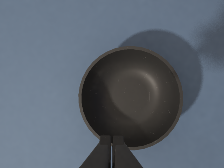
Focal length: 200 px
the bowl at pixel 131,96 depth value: 22 cm
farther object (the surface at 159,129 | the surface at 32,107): The surface at 32,107
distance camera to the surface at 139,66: 21 cm
